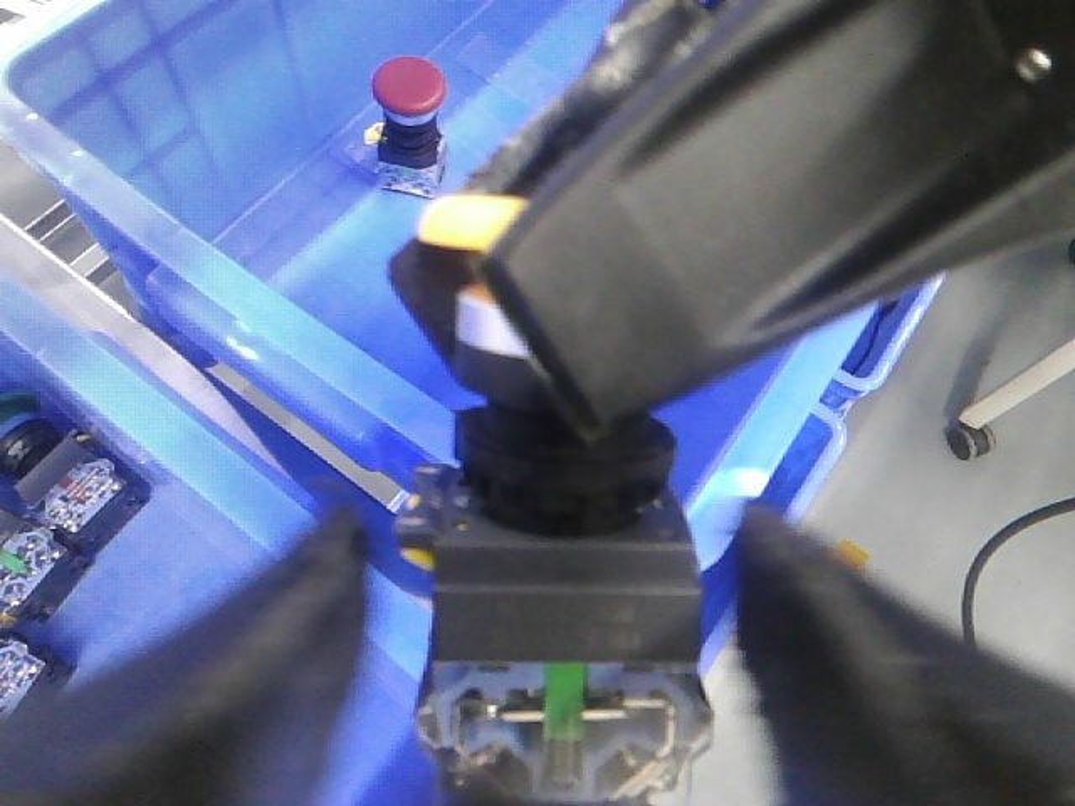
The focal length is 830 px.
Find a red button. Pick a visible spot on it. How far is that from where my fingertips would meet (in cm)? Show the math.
Where the fingertips would meet: at (536, 603), depth ≈ 11.6 cm
Red button: at (409, 83), depth ≈ 42.5 cm
Ahead = object depth - fingertip depth = 42.5 - 11.6 = 30.9 cm
Right of the fingertips ≈ -6.6 cm
Down from the fingertips ≈ -17.9 cm
Distance = sqrt(ahead^2 + right^2 + down^2) = sqrt(30.9^2 + (-6.6)^2 + (-17.9)^2) = 36.3 cm
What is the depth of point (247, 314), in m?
0.279
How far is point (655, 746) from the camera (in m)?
0.114
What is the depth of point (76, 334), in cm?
26.9
